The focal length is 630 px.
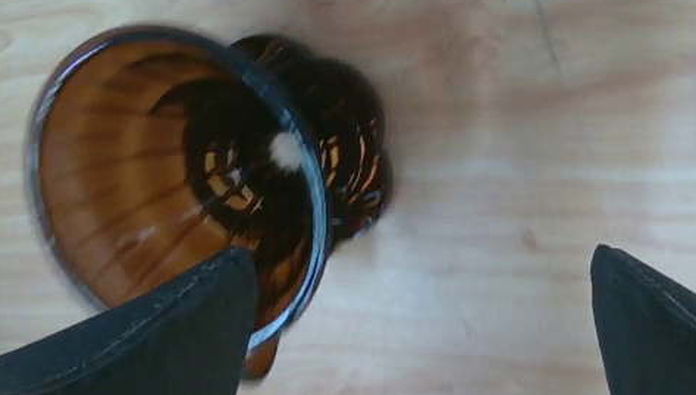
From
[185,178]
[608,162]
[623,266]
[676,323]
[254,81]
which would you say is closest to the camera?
[676,323]

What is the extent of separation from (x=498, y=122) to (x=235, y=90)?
0.099m

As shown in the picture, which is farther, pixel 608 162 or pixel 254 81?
pixel 608 162

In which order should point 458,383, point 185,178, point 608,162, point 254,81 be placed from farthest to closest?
point 458,383, point 185,178, point 608,162, point 254,81

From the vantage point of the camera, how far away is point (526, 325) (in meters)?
0.254

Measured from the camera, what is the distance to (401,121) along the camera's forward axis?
0.251 metres

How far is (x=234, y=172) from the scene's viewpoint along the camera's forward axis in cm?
27.5

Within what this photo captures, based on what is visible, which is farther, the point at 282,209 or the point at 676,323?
the point at 282,209

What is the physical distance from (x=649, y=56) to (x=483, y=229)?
9.1 centimetres

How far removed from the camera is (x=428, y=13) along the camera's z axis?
0.777 ft

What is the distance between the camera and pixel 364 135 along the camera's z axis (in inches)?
9.67

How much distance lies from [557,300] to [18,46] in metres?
0.269

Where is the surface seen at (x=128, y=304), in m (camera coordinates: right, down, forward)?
(-0.036, 0.018, 0.111)

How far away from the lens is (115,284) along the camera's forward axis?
0.735 ft

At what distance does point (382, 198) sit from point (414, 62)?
0.057 metres

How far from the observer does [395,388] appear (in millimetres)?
285

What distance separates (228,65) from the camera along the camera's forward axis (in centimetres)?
18.8

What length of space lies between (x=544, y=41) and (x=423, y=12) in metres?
0.047

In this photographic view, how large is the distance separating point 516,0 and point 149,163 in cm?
14.6

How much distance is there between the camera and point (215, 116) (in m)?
0.244

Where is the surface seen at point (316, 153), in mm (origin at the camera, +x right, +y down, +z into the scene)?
(-8, -13, 180)

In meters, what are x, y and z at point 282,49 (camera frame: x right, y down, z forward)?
(-0.025, -0.059, 0.254)

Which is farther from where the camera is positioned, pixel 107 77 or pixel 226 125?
pixel 226 125
